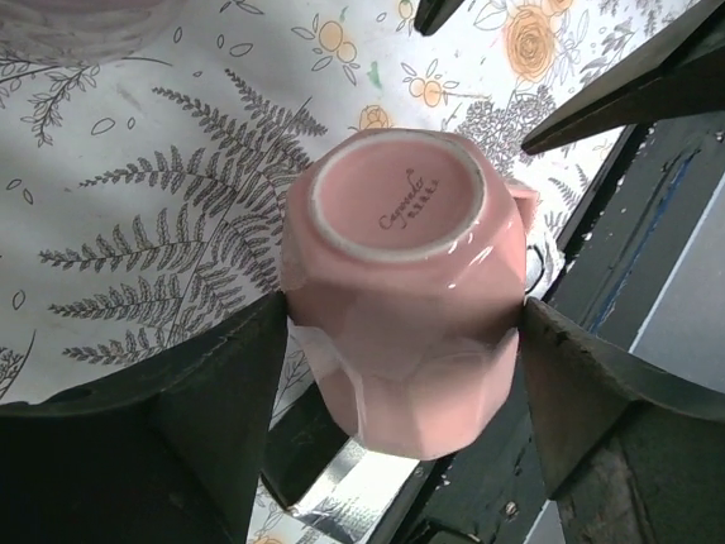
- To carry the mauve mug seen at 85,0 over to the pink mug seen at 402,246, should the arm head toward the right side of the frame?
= yes
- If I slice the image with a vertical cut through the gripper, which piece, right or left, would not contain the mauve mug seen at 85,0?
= right
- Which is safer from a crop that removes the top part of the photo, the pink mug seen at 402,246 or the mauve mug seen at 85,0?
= the pink mug
